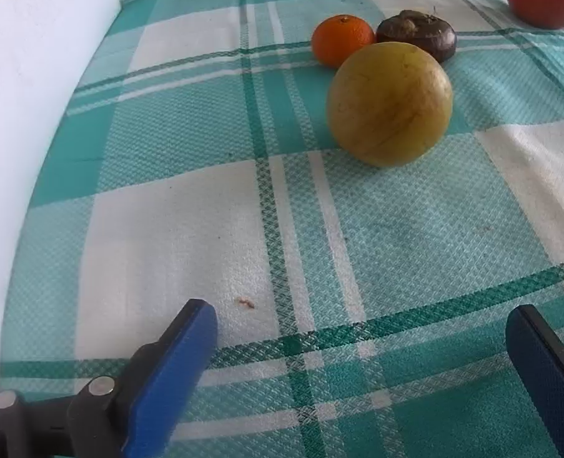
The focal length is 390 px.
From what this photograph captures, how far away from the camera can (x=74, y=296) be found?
134 mm

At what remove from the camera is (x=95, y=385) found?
76 millimetres

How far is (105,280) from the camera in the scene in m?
0.137

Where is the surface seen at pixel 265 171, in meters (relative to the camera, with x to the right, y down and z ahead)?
(-0.007, -0.023, 0.157)

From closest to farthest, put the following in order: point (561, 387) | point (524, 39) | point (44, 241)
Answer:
1. point (561, 387)
2. point (44, 241)
3. point (524, 39)

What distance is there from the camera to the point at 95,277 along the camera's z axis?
0.451 feet

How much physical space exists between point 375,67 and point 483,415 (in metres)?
0.121

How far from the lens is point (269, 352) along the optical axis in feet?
0.381

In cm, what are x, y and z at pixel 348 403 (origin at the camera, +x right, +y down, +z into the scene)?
(1.7, 5.2, 10.4)

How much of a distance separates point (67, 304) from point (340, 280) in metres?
0.105

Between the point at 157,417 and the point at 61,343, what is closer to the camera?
the point at 157,417

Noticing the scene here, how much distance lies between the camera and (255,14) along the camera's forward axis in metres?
0.248

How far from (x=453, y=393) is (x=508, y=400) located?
18mm

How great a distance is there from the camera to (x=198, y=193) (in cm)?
15.5

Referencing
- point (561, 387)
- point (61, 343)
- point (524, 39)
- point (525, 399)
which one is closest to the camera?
point (561, 387)

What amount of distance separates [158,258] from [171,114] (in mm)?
86

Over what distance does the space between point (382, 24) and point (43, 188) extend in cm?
20.2

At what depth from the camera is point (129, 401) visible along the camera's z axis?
0.072 meters

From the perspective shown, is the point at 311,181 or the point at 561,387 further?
the point at 311,181

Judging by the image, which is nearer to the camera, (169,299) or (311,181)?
(169,299)

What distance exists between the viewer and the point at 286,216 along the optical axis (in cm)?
14.4

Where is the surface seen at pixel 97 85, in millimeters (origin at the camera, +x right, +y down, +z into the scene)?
(-124, -87, 217)

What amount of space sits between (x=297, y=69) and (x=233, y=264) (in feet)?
0.398
